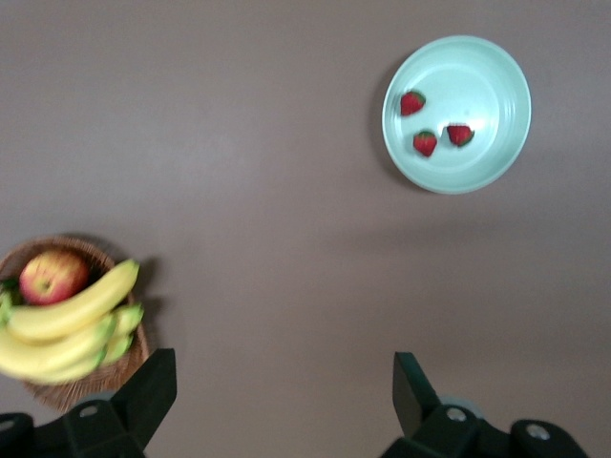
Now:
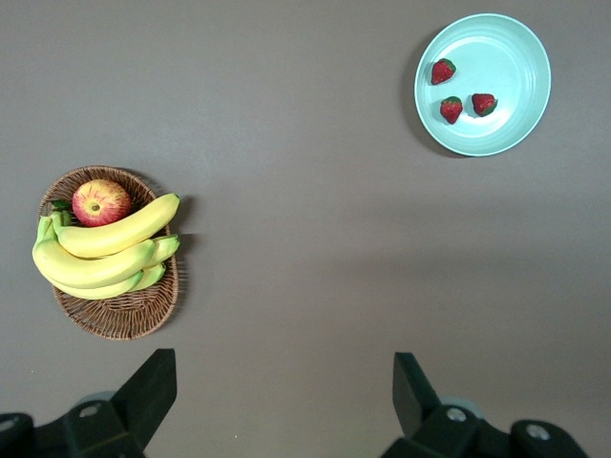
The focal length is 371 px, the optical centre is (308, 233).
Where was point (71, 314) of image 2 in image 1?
[38, 393]
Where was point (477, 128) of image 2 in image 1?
[455, 161]
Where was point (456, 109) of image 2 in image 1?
[430, 142]
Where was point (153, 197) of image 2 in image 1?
[111, 263]
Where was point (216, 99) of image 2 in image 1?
[169, 152]
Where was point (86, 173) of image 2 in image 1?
[34, 246]
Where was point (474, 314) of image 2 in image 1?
[465, 353]
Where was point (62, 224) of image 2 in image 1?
[13, 304]
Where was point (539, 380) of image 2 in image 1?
[540, 414]
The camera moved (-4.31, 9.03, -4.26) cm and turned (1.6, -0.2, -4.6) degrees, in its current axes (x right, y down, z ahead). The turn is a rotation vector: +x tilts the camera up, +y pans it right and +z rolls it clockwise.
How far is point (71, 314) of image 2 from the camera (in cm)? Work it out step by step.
Same point in image 1: (38, 393)
Lens distortion: small
Without the rotation = (38, 393) rotated by (-1.6, 0.2, 4.6) degrees = (24, 383)
Disparity in y = 383 - 314 = 69 px
Pixels from centre = 383 - 233 = 150 px
Depth = (focal length * move down - pixels from centre * move ahead) / disparity = (371 * 9.03 - 150 * (-4.26)) / 69 = (3350.13 - (-639)) / 69 = 3989.13 / 69 = 57.8 cm
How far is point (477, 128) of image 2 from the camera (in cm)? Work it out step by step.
Same point in image 1: (455, 161)
Lens distortion: small
Without the rotation = (455, 161) rotated by (-1.6, 0.2, 4.6) degrees = (461, 184)
Disparity in y = 184 - 128 = 56 px
Pixels from centre = 184 - 233 = -49 px
Depth = (focal length * move down - pixels from centre * move ahead) / disparity = (371 * 9.03 - (-49) * (-4.26)) / 56 = (3350.13 - 208.74) / 56 = 3141.39 / 56 = 56.1 cm
